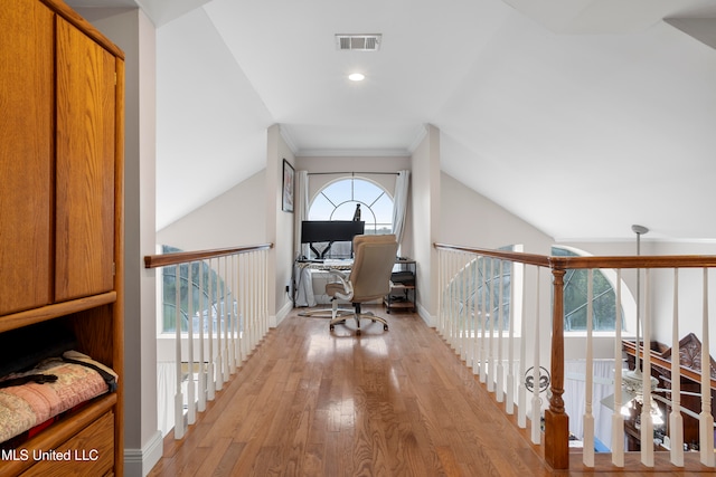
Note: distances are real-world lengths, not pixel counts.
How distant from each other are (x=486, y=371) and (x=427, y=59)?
2.38 meters

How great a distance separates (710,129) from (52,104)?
11.7ft

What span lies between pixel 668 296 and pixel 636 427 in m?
3.01

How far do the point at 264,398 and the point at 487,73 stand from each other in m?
2.96

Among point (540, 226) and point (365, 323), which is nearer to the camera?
point (365, 323)

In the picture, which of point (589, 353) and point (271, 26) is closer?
point (589, 353)

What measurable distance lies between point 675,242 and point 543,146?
10.8 ft

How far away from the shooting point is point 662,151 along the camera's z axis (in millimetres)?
3092

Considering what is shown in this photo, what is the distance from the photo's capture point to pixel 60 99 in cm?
107

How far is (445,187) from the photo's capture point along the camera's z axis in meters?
6.38

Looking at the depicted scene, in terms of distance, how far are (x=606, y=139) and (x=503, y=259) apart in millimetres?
1864

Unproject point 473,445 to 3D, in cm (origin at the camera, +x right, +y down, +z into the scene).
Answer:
(55, 99, 187)

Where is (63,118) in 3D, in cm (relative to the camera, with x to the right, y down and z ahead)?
(-82, -33, 108)

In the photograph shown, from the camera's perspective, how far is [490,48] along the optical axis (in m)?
2.85

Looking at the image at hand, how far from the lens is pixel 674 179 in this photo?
3.38 metres

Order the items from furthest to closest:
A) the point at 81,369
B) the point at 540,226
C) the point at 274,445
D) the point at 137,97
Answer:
the point at 540,226 → the point at 274,445 → the point at 137,97 → the point at 81,369

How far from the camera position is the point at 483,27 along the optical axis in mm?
2598

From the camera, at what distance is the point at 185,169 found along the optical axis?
176 inches

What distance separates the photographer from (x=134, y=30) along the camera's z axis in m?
1.55

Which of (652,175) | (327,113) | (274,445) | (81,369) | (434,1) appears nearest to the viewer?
(81,369)

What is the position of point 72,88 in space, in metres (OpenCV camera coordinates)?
(-0.81, -0.43, 1.11)

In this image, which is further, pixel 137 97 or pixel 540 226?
pixel 540 226

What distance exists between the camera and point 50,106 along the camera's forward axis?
3.43ft
